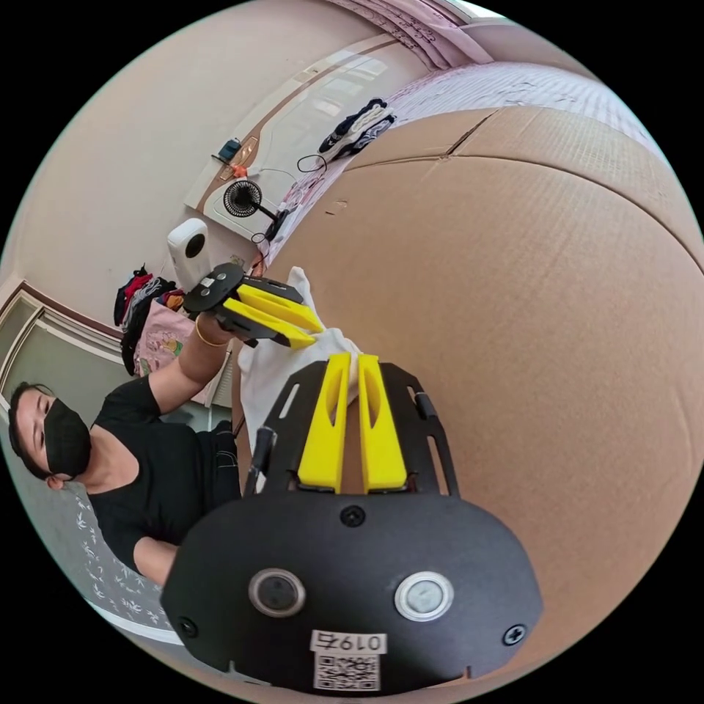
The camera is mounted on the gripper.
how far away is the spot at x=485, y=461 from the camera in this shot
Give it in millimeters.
164 mm
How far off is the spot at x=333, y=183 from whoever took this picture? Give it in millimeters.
844 mm
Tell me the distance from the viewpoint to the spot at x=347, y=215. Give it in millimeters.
564 mm
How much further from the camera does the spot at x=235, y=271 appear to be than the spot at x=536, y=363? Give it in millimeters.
206 mm
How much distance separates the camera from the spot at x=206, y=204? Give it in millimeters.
1307 mm
